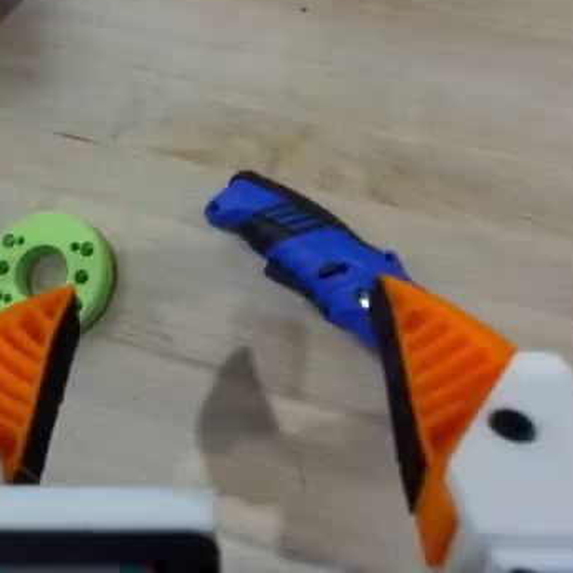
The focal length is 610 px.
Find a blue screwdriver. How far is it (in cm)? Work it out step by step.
Location: (308, 259)
Opposite edges: (284, 285), (331, 215)
Apparent span = sqrt((331 - 284)^2 + (285 - 215)^2) = 84 px
Physical span: about 5.2 cm
Distance from the camera = focal length * physical span / apparent span = 610 * 5.2 / 84 = 37.8 cm
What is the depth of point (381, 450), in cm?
36.5
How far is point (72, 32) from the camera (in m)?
0.482
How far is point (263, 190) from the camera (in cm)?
38.4
